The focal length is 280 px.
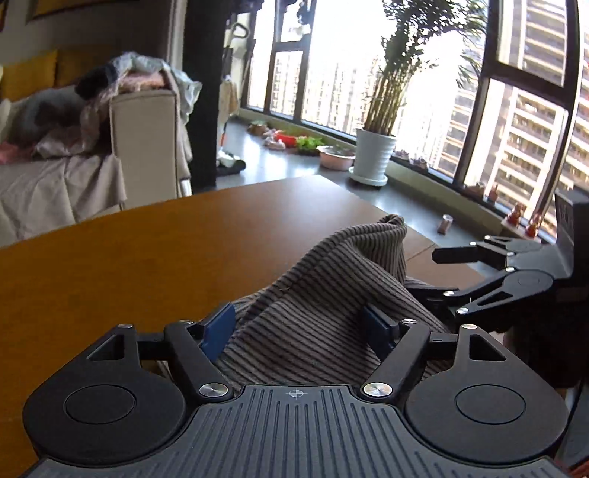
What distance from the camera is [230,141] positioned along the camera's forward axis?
2.74 m

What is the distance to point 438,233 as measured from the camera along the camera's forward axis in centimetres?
154.8

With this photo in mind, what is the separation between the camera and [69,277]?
21.3cm

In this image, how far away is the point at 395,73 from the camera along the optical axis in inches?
65.19

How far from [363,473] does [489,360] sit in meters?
0.06

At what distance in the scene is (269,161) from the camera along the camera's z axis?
7.498 feet

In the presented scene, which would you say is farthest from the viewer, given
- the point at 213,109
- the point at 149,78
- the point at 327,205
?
the point at 213,109

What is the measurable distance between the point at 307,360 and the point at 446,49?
2.20 m

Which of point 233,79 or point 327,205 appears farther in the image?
point 233,79

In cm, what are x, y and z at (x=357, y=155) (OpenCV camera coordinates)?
(47.0, -63.0, 199.9)

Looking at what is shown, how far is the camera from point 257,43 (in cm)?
321.7

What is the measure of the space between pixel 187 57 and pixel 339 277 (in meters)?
1.44

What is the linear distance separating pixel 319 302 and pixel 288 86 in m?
3.45

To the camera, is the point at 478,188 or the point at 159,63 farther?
the point at 478,188

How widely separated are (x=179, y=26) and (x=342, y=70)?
186.2 centimetres

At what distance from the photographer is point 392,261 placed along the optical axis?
160mm

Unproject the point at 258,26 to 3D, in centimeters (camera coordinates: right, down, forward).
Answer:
(-52.1, -303.5, 310.1)

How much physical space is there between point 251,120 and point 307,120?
1.07 metres

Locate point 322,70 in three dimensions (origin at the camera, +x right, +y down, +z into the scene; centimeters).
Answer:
(29.3, -177.7, 254.5)

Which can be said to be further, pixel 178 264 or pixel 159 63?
pixel 159 63

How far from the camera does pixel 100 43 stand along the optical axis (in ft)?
3.14

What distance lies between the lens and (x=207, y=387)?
6.2 cm

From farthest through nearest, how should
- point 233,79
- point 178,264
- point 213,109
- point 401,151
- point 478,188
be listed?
1. point 233,79
2. point 401,151
3. point 478,188
4. point 213,109
5. point 178,264
